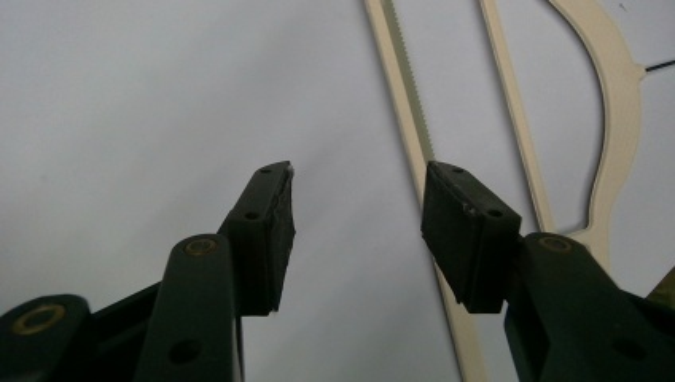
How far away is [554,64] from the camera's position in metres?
0.182

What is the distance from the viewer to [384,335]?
0.178 meters

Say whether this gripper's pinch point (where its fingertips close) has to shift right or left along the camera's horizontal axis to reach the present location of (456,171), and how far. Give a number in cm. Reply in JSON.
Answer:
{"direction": "right", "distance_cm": 3.0}

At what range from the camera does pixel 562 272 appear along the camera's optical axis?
0.065 m

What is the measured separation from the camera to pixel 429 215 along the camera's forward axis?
0.109m

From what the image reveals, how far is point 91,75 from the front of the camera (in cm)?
16.6

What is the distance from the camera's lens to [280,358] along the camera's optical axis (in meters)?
0.174

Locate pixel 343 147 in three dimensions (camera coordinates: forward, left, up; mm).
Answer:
(175, -3, 22)

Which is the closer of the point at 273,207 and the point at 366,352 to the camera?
the point at 273,207

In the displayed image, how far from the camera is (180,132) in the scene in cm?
16.9

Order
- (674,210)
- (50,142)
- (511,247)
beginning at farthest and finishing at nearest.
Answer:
1. (674,210)
2. (50,142)
3. (511,247)

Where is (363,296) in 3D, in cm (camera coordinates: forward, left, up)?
(17.7, -1.3, -5.4)

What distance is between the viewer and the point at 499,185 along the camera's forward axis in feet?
0.593

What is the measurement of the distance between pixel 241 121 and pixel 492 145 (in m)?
0.130

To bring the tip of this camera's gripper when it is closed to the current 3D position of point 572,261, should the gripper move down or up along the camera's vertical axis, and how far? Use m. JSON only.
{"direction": "down", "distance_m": 0.019}

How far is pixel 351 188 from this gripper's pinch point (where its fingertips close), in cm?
6.8

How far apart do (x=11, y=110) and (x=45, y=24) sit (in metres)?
0.044

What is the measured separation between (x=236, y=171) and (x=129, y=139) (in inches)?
2.11

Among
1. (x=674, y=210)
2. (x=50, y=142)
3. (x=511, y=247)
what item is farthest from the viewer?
(x=674, y=210)

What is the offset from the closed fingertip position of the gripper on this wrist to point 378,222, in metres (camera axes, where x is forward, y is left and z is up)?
(0.069, -0.016, -0.020)

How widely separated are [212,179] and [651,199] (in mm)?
234

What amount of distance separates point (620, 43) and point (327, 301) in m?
0.207

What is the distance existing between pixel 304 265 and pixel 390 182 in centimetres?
6.0

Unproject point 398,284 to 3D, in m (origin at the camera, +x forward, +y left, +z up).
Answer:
(0.178, -0.031, -0.048)

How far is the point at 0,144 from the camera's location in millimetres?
163

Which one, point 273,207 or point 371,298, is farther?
point 371,298
